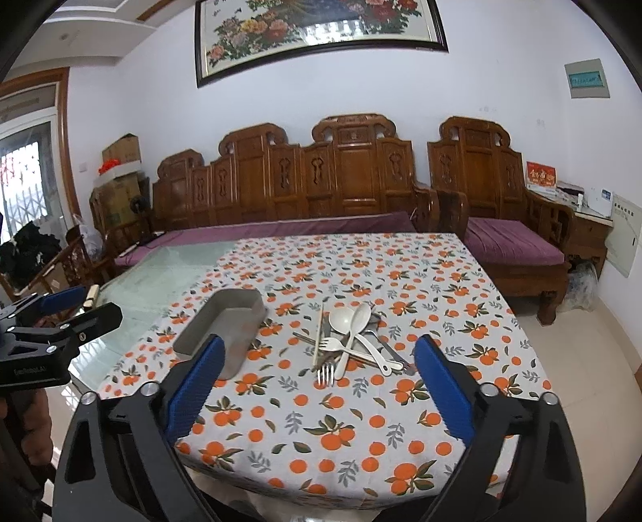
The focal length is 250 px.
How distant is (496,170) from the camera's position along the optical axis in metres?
1.19

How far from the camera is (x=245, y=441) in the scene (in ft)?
0.89

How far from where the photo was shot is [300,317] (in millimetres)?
512

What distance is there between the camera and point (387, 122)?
1.27 meters

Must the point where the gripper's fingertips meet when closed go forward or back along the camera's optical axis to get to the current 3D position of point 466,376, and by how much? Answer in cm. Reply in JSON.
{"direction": "back", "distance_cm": 5.0}

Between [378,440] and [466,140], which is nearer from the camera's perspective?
[378,440]

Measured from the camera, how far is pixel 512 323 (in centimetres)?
39.0

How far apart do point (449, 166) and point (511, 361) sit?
1.34 meters

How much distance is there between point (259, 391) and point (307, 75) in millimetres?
1724

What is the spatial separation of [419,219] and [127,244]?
212.1 centimetres

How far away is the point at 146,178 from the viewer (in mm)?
1821

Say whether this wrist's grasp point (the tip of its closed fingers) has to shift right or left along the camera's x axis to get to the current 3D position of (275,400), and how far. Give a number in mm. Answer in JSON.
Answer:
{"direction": "left", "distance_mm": 67}

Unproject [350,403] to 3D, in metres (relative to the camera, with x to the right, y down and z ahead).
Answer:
(0.045, 0.192, 0.319)

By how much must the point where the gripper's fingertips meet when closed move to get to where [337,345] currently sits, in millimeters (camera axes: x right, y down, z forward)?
(29, 86, 266)

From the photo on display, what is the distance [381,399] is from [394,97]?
5.254ft

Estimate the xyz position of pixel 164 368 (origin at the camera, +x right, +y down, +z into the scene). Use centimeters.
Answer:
(-31.0, 19.4, 39.6)

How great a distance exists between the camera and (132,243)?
1.61 m

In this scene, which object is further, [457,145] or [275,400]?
[457,145]

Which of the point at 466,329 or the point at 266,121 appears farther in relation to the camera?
the point at 266,121

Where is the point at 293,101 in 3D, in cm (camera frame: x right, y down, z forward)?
(-17.5, -112.2, 135.4)

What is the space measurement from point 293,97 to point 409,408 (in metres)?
1.73

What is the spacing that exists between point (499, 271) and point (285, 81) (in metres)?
1.67

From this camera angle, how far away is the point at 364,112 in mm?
1308

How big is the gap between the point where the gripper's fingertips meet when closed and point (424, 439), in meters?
0.26

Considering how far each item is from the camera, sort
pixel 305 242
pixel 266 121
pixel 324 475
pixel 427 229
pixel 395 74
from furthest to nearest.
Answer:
pixel 266 121
pixel 395 74
pixel 427 229
pixel 305 242
pixel 324 475

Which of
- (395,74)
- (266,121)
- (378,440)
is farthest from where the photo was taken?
(266,121)

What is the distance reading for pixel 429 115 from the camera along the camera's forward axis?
121.5 cm
